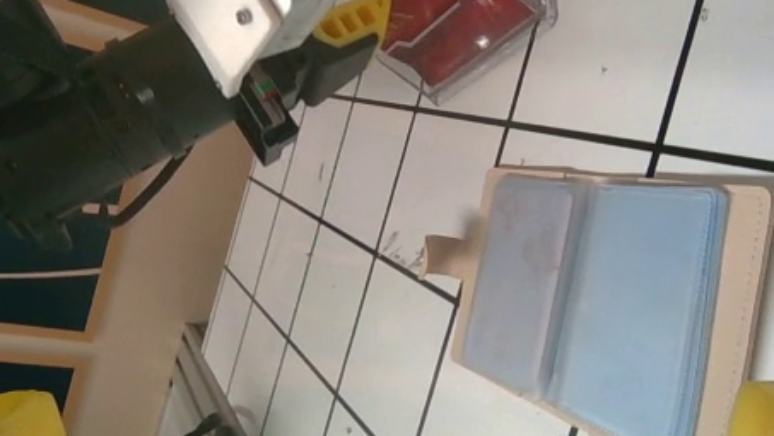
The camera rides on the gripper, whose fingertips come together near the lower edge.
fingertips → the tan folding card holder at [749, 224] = 182 mm
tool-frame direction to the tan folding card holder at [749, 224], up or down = down
